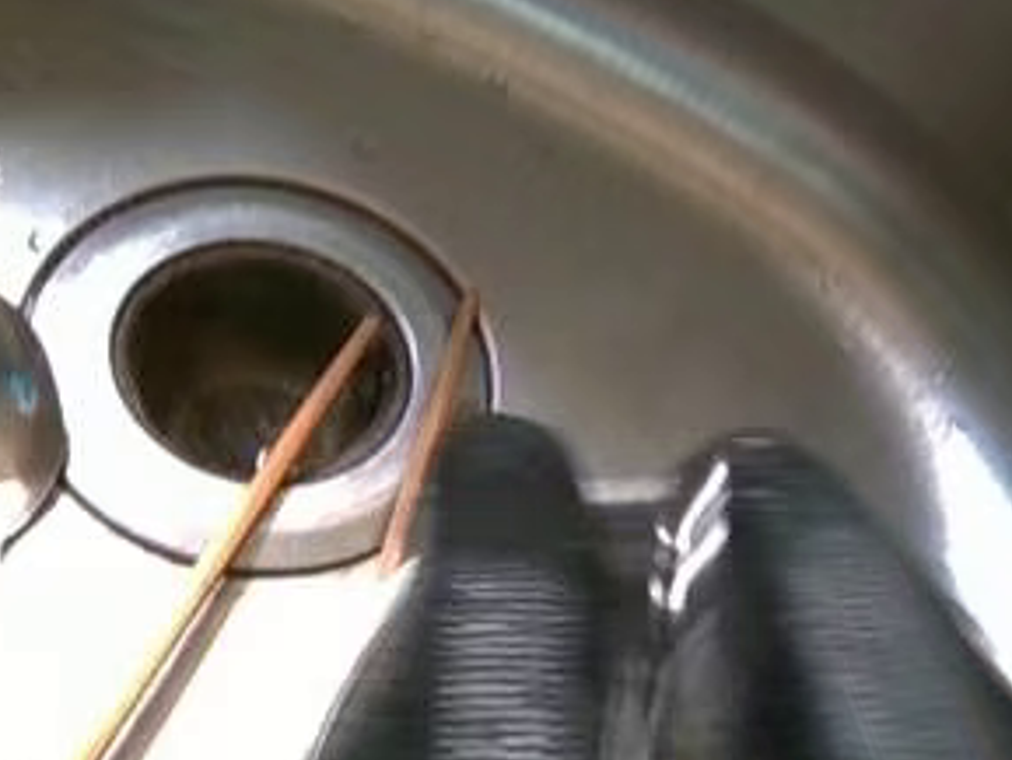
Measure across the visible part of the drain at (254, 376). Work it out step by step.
Physical span ≈ 9.1 cm
Endpoints: (26, 301), (412, 429)
Span in pixels = sqrt((412 - 26)^2 + (429 - 301)^2) = 407 px
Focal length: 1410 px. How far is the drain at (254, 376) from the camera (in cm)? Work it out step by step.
Distance = focal length * physical span / span in pixels = 1410 * 9.1 / 407 = 31.5 cm
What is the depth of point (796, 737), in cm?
6.8
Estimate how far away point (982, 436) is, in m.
0.327
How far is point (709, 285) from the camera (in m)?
0.352
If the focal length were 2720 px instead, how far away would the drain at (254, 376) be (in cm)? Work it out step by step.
Distance = focal length * physical span / span in pixels = 2720 * 9.1 / 407 = 60.8 cm
